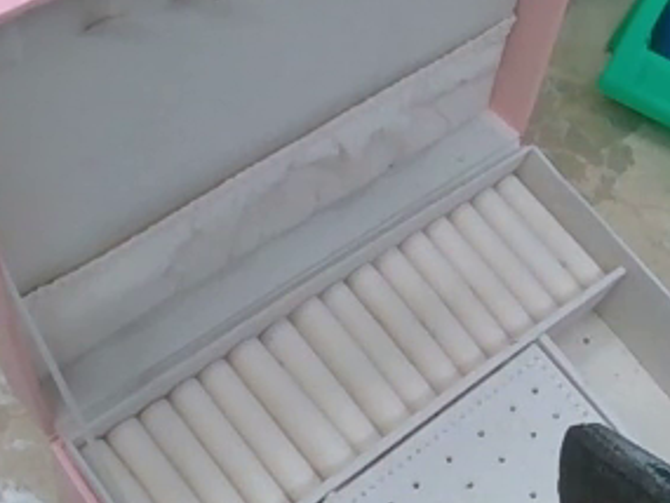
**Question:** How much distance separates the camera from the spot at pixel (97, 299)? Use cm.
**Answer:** 31.9

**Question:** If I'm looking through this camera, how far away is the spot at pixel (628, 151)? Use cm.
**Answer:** 53.8

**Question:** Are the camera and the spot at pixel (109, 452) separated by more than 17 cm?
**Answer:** Yes.

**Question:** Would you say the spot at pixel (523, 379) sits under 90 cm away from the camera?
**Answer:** Yes.

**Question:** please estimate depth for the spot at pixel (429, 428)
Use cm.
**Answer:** 36.3

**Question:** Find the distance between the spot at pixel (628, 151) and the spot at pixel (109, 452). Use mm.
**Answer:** 328

